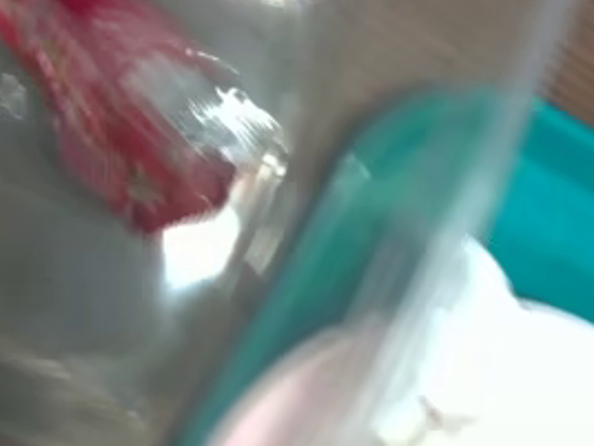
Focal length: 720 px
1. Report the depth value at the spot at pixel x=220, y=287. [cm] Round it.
about 24 centimeters
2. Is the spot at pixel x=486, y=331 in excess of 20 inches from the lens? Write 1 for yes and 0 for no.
0
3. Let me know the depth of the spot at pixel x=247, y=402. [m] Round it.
about 0.23 meters
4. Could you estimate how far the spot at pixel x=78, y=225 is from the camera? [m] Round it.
about 0.23 meters
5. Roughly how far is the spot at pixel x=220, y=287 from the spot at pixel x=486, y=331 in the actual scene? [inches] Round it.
about 3 inches
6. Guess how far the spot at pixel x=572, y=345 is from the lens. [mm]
about 254 millimeters
